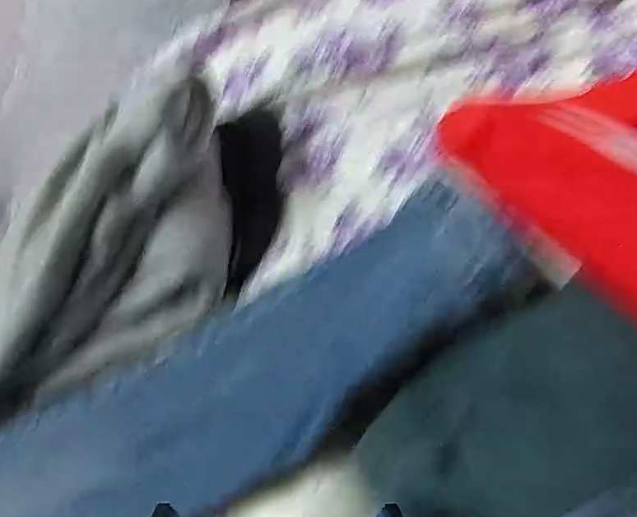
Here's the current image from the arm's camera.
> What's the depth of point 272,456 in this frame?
Maybe 173 millimeters.
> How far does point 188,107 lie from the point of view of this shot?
287 millimeters, roughly.
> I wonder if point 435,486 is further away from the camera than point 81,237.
no
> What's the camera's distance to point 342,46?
Maybe 399 millimeters.
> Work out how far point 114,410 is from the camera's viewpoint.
Maybe 238 millimeters.
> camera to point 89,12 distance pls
503 millimeters from the camera.
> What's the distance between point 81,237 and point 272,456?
Looks like 167 millimeters.
